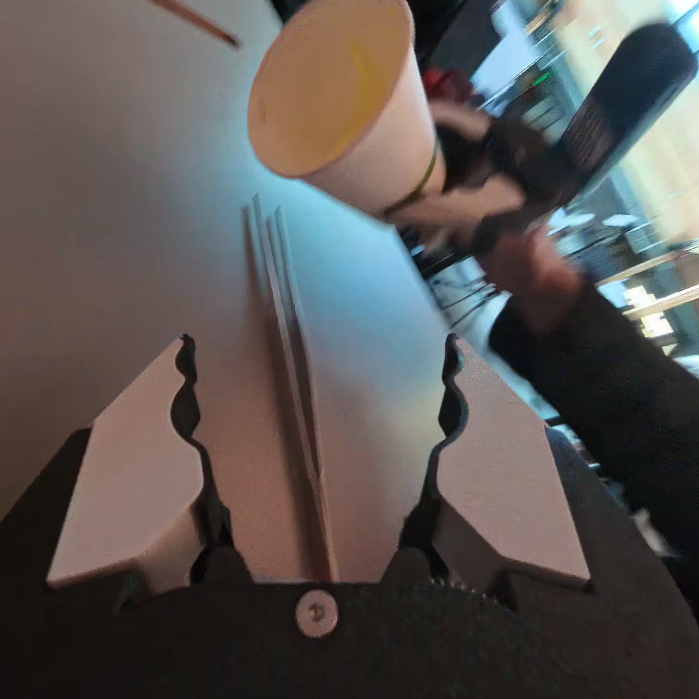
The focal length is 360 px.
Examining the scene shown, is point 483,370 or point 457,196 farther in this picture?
point 457,196

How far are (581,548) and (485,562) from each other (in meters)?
0.016

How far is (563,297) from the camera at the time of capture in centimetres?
32.5

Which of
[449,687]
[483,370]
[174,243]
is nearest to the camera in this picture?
[449,687]

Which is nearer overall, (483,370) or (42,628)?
(42,628)

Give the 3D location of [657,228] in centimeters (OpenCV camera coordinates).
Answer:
(415.9, -163.2, 528.9)

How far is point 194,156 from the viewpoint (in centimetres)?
26.5

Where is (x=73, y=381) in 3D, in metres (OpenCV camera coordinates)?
(-0.119, 0.014, 0.145)

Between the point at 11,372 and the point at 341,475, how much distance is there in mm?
190

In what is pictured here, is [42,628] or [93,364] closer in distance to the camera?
[42,628]

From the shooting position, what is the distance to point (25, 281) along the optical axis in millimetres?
146

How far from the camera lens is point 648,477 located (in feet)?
1.164

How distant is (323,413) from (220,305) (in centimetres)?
10.5

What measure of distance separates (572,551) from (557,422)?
3.258ft

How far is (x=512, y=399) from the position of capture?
0.327ft

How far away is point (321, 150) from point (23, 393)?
0.532ft

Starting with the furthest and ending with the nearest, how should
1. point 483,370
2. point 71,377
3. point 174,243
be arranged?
point 174,243 → point 71,377 → point 483,370

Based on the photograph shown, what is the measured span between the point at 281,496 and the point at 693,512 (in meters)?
0.376

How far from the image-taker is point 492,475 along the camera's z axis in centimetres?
7.6

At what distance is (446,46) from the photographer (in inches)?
62.71

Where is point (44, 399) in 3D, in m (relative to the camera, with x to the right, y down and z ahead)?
(-0.124, 0.020, 0.135)

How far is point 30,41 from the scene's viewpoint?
197mm

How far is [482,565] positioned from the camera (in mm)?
64
